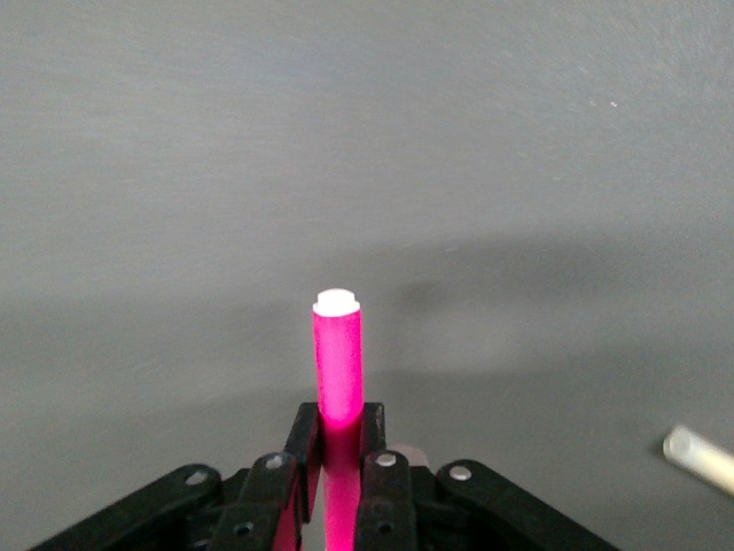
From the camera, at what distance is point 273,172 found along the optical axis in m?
0.18

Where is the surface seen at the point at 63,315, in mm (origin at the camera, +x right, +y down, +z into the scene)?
(-137, 15, 197)

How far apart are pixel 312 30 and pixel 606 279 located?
0.533 ft

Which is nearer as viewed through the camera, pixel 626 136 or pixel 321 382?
pixel 321 382

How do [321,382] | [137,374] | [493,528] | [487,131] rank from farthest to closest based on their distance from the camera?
[137,374] → [487,131] → [321,382] → [493,528]

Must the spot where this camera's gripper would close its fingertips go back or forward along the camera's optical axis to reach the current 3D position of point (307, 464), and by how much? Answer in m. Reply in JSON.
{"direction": "back", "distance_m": 0.036}

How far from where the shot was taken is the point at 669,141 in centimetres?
18.5

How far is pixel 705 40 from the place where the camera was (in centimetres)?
17.7

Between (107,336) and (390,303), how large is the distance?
0.13 m

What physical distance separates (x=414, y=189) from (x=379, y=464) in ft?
0.37

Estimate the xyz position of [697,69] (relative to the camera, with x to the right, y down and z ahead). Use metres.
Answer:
(0.133, -0.086, 0.179)

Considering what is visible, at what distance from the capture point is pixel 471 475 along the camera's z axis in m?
0.11

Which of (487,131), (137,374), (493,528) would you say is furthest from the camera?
(137,374)

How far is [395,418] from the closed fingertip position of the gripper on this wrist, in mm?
50

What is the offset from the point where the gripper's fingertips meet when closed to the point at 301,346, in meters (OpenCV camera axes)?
(-0.021, -0.033, 0.037)

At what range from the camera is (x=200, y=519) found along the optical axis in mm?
106

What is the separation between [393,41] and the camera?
17.5 centimetres

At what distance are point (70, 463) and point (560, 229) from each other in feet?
0.83

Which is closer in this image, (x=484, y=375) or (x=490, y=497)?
(x=490, y=497)

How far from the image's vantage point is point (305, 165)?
0.605ft

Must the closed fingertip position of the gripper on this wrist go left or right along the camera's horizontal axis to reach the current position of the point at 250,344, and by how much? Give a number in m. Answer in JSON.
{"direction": "left", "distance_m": 0.044}

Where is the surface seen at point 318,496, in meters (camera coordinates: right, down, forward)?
(-0.025, 0.104, 0.214)

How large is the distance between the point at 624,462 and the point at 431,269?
137 mm

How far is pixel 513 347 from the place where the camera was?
20.3cm

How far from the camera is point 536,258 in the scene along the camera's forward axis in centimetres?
19.4

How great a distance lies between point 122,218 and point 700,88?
0.25 meters

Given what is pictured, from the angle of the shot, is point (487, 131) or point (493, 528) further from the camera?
point (487, 131)
